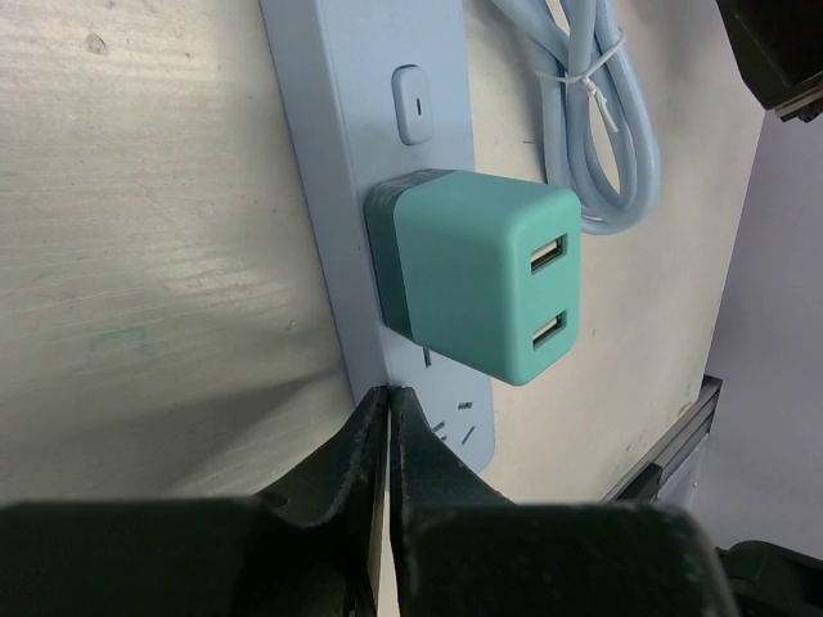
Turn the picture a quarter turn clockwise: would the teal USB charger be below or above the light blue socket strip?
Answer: Below
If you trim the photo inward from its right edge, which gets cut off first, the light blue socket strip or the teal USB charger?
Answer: The teal USB charger
